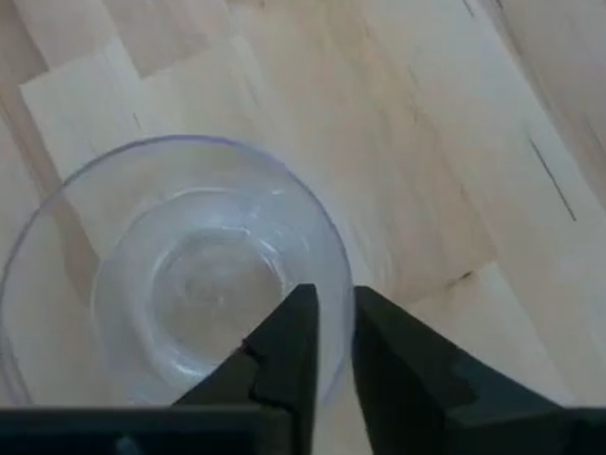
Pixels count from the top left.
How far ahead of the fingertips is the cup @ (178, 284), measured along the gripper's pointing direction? 6 cm
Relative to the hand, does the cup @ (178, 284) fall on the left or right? Left
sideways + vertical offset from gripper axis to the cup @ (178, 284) 5 cm left / 3 cm down
